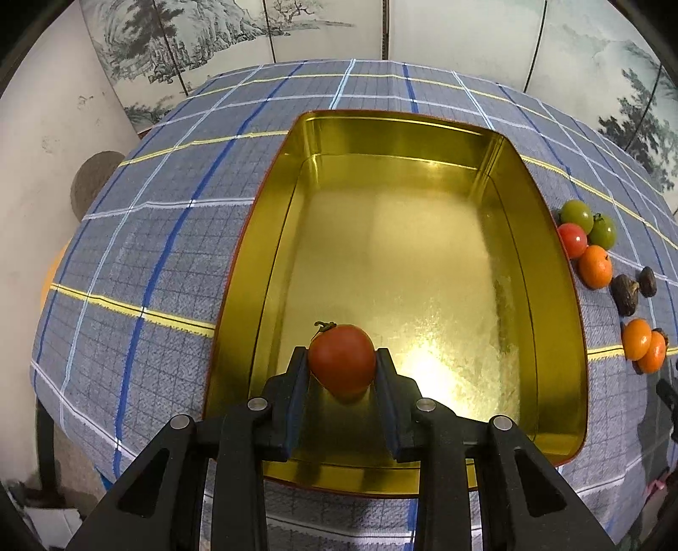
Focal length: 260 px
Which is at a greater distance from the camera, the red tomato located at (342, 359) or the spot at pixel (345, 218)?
Probably the spot at pixel (345, 218).
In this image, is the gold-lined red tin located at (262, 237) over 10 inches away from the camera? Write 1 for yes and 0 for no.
0
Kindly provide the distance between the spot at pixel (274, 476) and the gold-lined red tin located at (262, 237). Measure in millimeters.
Roughly 120 millimeters in a straight line.
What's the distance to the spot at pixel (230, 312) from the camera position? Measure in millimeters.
The depth is 109 millimeters.
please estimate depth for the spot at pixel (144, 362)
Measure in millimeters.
Roughly 142 millimeters from the viewpoint.
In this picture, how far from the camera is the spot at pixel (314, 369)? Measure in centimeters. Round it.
Close to 11 centimeters.
